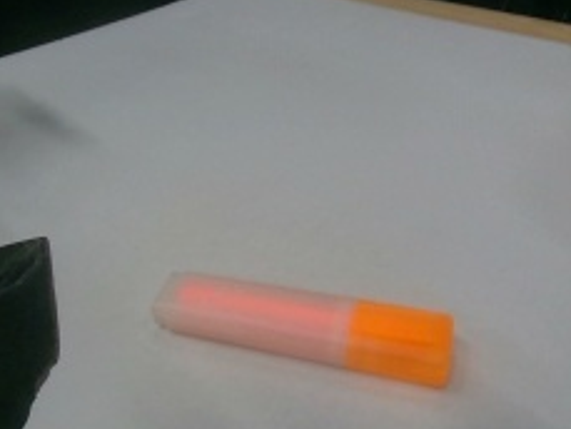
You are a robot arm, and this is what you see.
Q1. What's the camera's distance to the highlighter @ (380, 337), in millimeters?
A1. About 188 millimeters

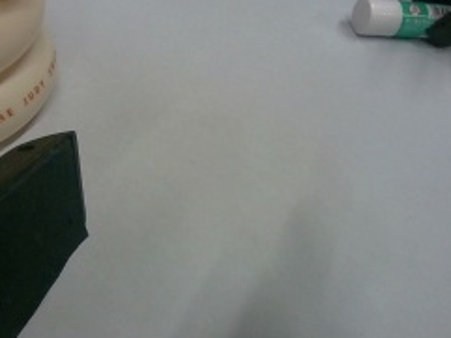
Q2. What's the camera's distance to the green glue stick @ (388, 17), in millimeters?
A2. About 279 millimeters

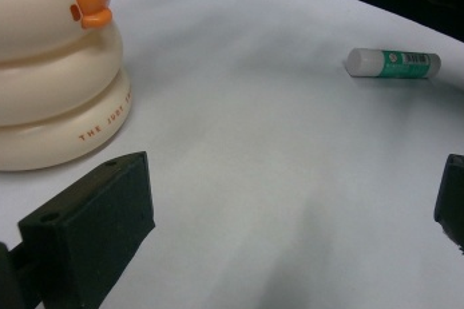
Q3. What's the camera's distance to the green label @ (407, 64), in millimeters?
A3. About 285 millimeters

